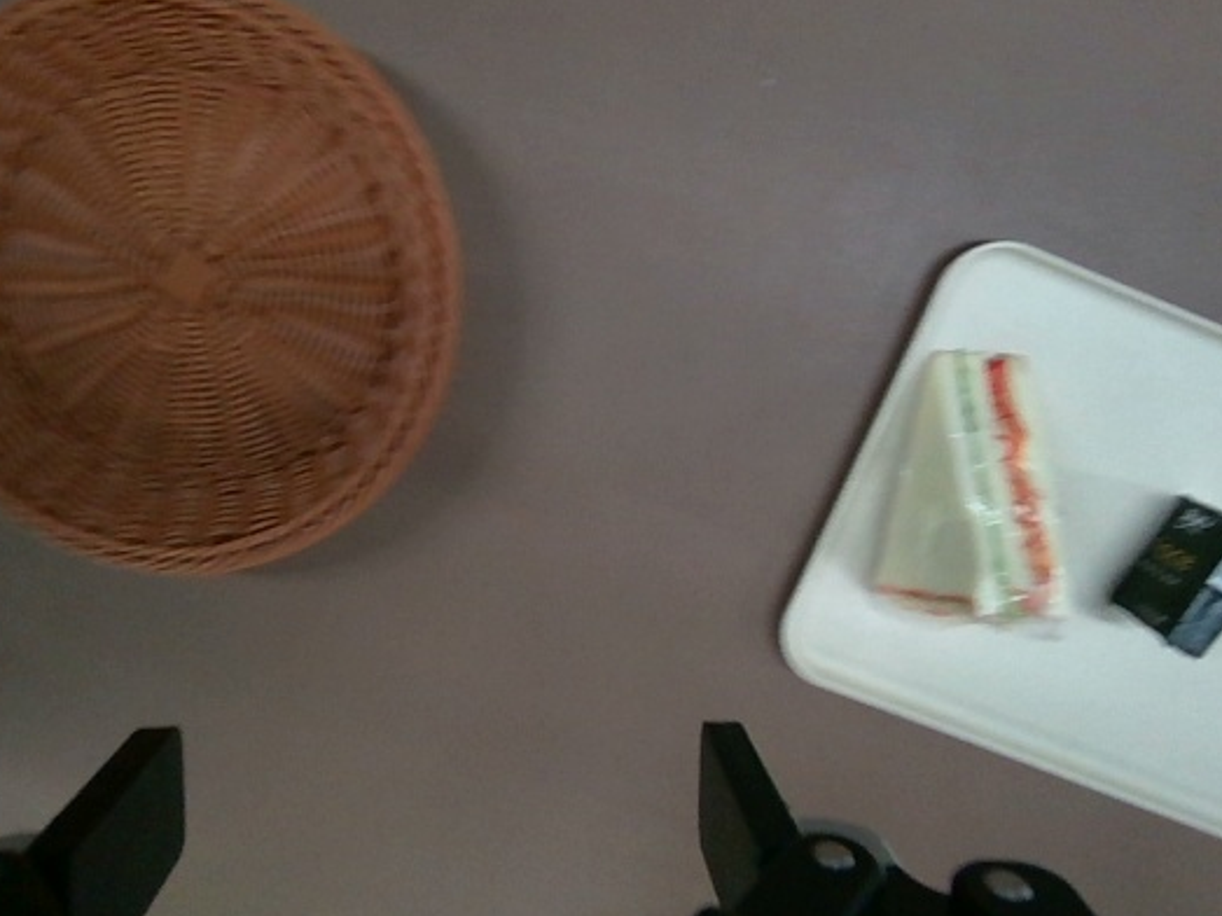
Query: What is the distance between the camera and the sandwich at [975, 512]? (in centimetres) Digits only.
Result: 42.9
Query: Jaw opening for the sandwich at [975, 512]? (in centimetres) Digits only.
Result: 8.2
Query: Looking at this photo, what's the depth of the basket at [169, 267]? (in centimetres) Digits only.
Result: 47.5
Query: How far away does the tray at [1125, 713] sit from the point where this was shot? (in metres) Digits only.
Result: 0.515
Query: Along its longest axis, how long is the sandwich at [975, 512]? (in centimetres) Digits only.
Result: 13.5
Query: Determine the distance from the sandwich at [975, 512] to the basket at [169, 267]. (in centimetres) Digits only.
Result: 42.3
